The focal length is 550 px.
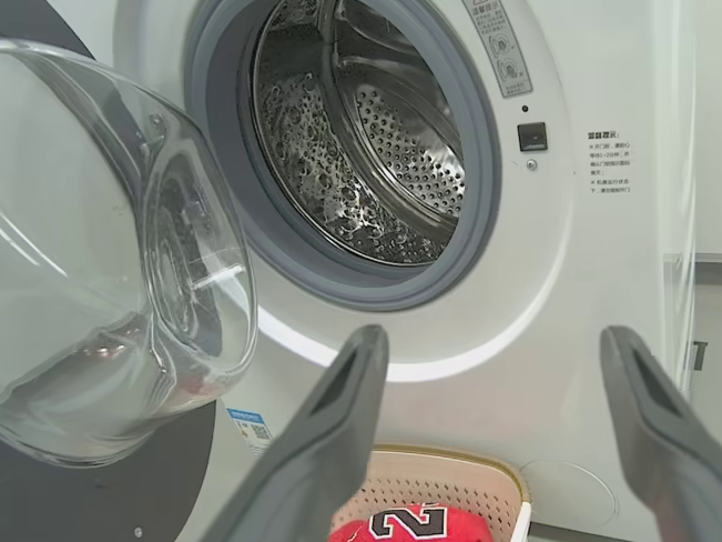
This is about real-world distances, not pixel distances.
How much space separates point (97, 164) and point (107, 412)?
145 mm

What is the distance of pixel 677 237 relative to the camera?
44.2 cm

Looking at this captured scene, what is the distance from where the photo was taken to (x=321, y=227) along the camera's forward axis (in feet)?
2.017

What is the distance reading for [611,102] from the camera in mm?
339

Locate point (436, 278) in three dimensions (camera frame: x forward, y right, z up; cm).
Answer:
(50.9, 6.9, -0.7)

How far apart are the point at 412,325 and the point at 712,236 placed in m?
0.682

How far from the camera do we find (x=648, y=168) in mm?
345

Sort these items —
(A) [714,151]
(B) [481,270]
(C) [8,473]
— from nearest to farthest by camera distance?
(C) [8,473]
(B) [481,270]
(A) [714,151]

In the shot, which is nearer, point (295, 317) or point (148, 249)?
point (148, 249)

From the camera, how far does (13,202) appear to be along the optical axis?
0.313 m

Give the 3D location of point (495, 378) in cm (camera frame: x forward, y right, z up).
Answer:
(50.5, 12.5, -10.2)

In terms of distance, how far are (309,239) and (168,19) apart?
24.2cm

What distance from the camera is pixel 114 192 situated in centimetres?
36.5

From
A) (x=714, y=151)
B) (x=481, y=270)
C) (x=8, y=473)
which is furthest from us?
(x=714, y=151)

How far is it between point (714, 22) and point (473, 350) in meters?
0.666

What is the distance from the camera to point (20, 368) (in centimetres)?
30.6

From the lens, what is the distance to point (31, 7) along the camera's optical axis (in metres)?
0.369

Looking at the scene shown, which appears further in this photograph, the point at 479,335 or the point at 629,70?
the point at 479,335

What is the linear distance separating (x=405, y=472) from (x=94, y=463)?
1.144 feet

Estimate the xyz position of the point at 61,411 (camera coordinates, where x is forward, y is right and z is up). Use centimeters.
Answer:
(32.3, -15.9, -7.6)

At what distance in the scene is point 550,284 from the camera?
428 millimetres

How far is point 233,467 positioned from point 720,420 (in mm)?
708

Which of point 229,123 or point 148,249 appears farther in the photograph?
point 229,123
